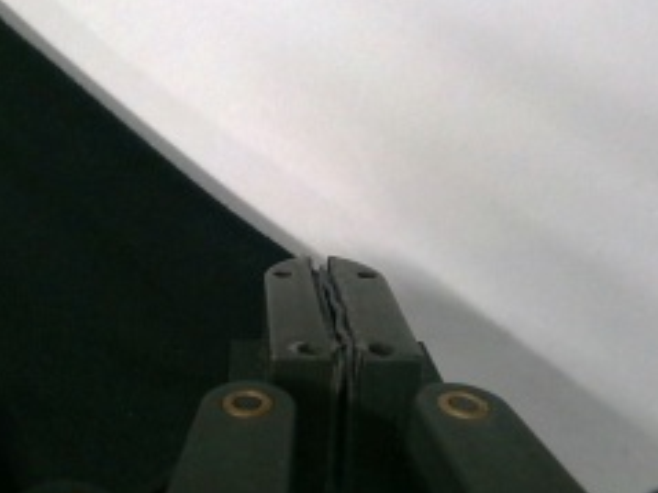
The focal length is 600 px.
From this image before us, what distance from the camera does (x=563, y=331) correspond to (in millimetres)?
109

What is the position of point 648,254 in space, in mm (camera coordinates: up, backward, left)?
(-2, -111, -55)

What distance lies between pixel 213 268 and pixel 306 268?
2.6 cm

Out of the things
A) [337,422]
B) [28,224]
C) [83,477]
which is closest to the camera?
[337,422]

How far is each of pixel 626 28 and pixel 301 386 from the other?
0.330ft

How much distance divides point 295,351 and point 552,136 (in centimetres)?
7.3

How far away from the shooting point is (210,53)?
0.145 metres

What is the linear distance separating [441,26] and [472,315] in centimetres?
6.5

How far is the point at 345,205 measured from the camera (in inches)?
4.91

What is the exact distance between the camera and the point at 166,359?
116 millimetres

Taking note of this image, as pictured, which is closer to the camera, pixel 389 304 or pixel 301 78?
pixel 389 304

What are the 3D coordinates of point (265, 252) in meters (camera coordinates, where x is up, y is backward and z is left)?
(-0.001, -0.121, 0.013)

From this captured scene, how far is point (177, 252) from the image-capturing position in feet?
0.408

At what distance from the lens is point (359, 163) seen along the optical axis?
5.02 inches

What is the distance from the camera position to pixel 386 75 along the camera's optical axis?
0.439 ft

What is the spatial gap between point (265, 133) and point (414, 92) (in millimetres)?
33

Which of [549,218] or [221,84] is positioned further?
[221,84]

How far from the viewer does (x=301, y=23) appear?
0.143 m

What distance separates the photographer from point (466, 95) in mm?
129

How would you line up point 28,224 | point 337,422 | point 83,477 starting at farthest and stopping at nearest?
point 28,224, point 83,477, point 337,422

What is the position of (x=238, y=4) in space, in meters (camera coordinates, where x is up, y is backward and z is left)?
(0.060, -0.149, 0.023)

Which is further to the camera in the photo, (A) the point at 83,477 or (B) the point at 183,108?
(B) the point at 183,108

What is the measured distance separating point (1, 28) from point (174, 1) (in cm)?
5.2
